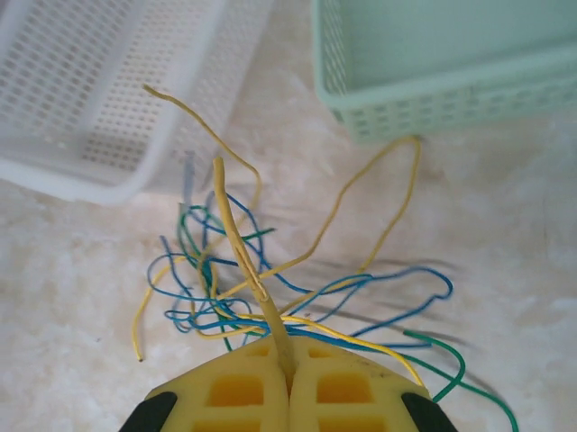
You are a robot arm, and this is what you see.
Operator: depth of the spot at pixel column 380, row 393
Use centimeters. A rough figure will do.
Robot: Around 6 centimetres
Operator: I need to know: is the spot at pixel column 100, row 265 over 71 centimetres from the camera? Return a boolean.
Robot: False
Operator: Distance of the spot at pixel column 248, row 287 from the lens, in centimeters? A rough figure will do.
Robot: Around 30 centimetres
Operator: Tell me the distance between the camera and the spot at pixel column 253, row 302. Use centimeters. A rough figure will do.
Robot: Around 29 centimetres
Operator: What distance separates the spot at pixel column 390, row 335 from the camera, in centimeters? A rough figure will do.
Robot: Around 25 centimetres
